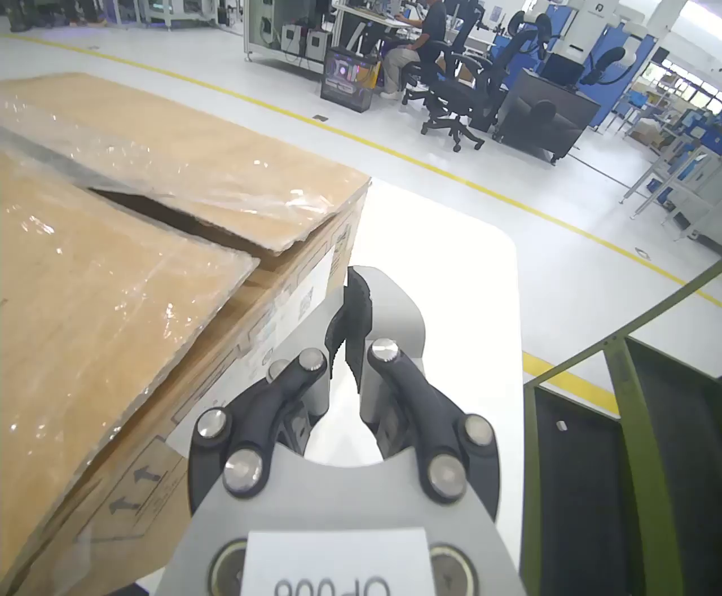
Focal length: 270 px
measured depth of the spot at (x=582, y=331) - 1.4 m
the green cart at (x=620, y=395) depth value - 0.6 m
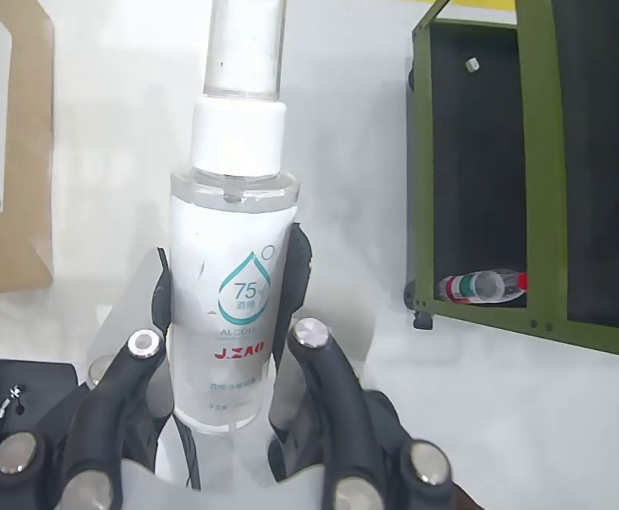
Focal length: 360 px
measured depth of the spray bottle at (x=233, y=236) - 0.1 m
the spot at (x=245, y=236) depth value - 0.1 m
